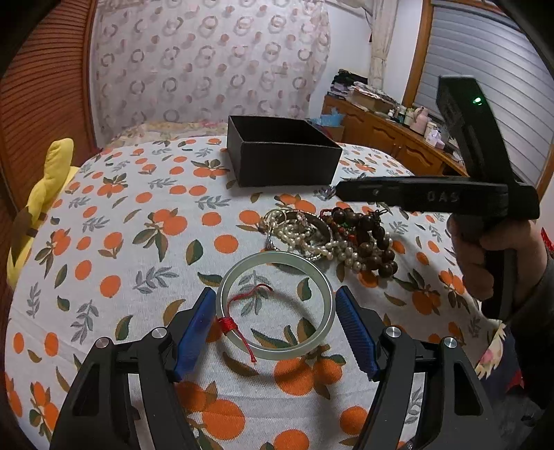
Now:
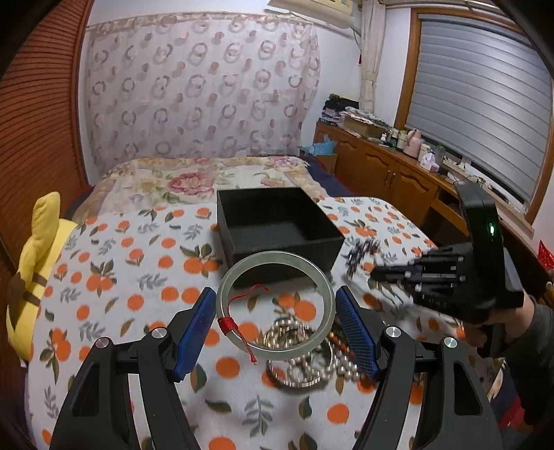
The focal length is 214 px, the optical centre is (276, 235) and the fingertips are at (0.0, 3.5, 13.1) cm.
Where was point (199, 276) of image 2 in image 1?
[208, 179]
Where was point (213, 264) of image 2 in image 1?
[221, 171]
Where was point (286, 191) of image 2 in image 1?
[292, 122]
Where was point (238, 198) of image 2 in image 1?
[248, 123]
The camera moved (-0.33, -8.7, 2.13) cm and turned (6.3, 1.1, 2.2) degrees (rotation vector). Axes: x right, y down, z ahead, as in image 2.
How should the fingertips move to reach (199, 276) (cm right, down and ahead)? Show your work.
Match in image 1: (208, 179)
Lens distortion: too large to triangulate
Estimated depth ~ 23.3 cm
Right of the camera ~ -8.9 cm
Down from the camera ~ 4.8 cm
From the fingertips = (right, down, depth) - fingertips = (-8.9, 4.8, 23.3) - (0.0, 3.5, 13.1) = (-8.9, 1.3, 10.2) cm
Between the fingers? no
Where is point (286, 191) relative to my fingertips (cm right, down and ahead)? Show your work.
Match in image 1: (292, 122)
Lens distortion: too large to triangulate
Estimated depth ~ 31.8 cm
Right of the camera = (x - centre x) * depth / focal length = (286 - 276) * 31.8 / 214 = 1.5 cm
Down from the camera = (y - centre y) * depth / focal length = (191 - 235) * 31.8 / 214 = -6.5 cm
From the fingertips = (right, down, depth) - fingertips = (1.5, -6.5, 31.8) - (0.0, 3.5, 13.1) = (1.5, -10.0, 18.7) cm
Between the fingers? no
